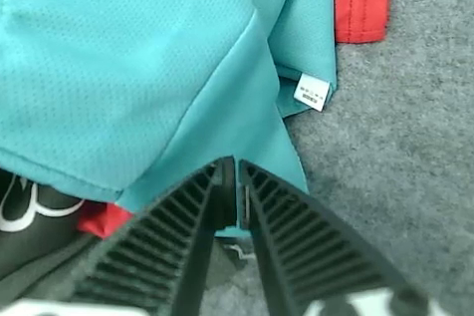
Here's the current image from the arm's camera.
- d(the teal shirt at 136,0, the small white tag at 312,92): 0.092 meters
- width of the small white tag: 0.013 meters
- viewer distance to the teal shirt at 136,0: 0.124 meters
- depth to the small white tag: 0.192 meters
